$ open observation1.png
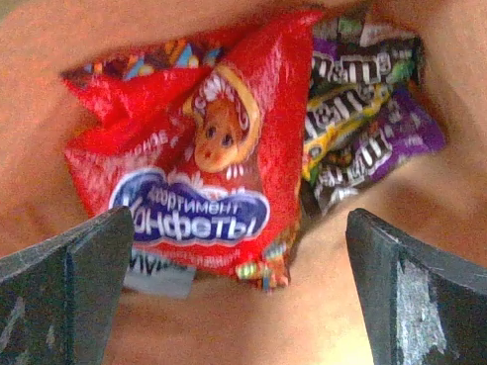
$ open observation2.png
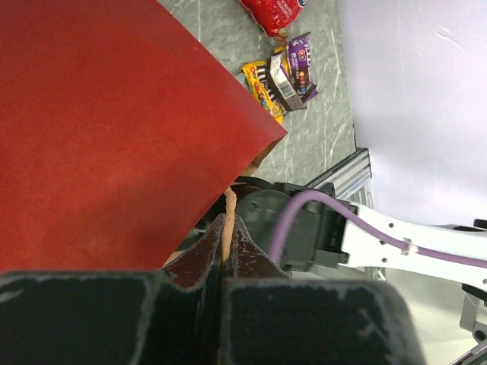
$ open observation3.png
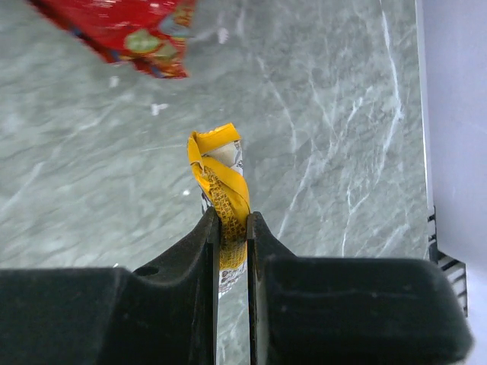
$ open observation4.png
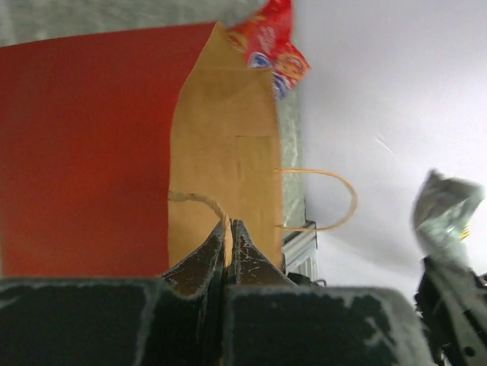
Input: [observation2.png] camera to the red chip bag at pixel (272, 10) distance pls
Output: Roughly 481 millimeters.
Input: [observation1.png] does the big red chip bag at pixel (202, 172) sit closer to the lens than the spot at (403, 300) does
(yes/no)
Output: no
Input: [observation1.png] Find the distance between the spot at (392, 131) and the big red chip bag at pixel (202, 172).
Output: About 142 millimeters.
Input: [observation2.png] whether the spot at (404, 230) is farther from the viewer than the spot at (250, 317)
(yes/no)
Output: yes
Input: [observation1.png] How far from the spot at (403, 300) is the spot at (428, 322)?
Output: I'd say 13 millimeters.
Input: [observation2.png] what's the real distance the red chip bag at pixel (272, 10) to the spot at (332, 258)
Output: The distance is about 408 millimeters.
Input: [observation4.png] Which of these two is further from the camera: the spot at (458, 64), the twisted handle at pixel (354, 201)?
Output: The twisted handle at pixel (354, 201) is the more distant one.
